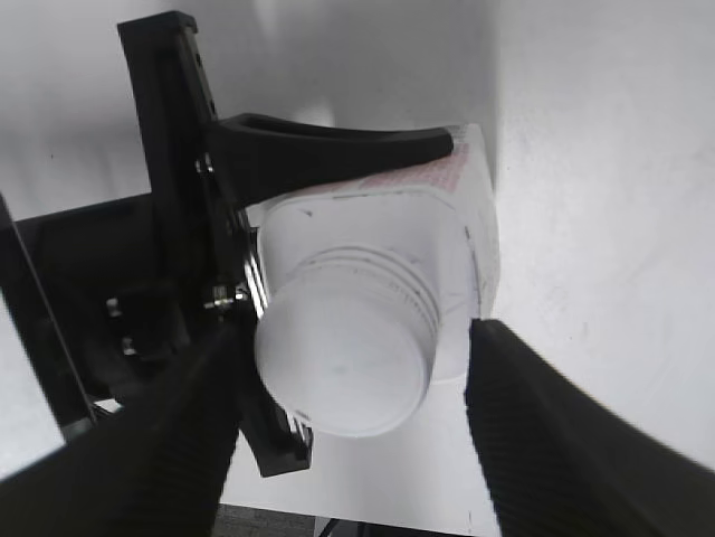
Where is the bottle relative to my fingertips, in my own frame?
7 millimetres to the right, 16 millimetres up, 17 millimetres forward.

